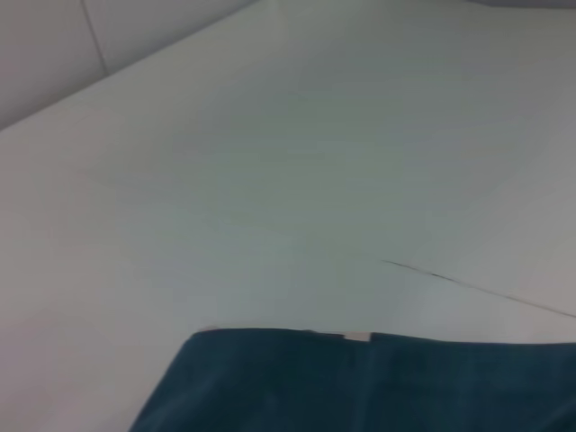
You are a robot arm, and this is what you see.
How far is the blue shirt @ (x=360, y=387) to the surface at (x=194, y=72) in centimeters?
about 59.0 centimeters
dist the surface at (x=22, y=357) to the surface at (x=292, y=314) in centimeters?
about 17.7 centimeters
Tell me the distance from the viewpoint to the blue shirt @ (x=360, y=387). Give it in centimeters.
about 29.6 centimeters
